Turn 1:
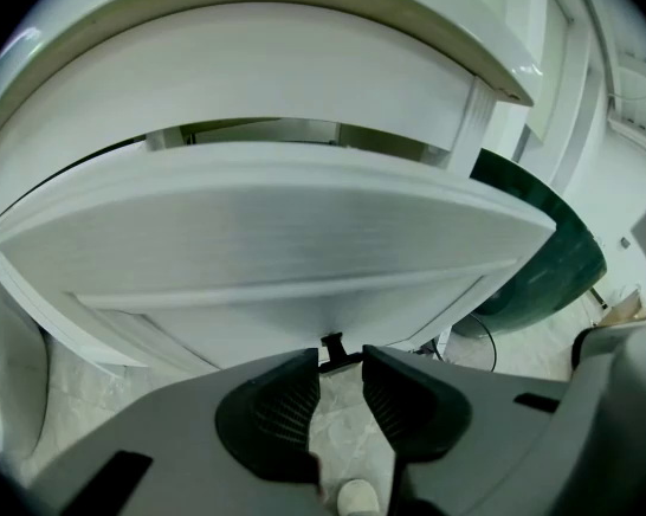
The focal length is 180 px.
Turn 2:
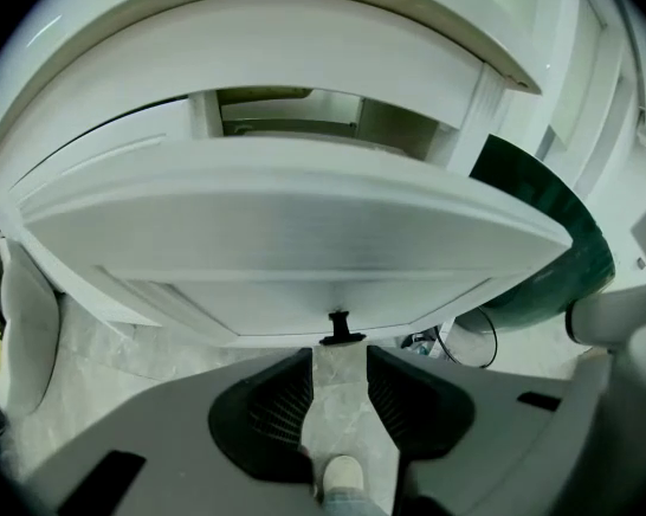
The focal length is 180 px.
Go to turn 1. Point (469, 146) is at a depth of 14.5 centimetres.
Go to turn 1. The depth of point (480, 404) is 3.2 centimetres.
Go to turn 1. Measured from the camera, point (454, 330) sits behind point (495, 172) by 38.8 centimetres.
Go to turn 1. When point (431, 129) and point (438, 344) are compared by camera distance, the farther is point (438, 344).
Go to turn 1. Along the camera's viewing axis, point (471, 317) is 49.7 centimetres out.
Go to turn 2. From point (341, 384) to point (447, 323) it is 39.7 centimetres.
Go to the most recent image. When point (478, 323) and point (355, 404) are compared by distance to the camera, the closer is point (355, 404).
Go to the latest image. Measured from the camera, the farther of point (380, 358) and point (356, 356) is point (356, 356).
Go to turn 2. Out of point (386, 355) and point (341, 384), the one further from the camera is point (341, 384).
